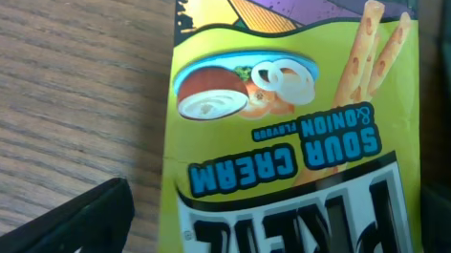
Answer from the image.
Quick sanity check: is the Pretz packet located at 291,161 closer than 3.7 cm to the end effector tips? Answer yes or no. yes
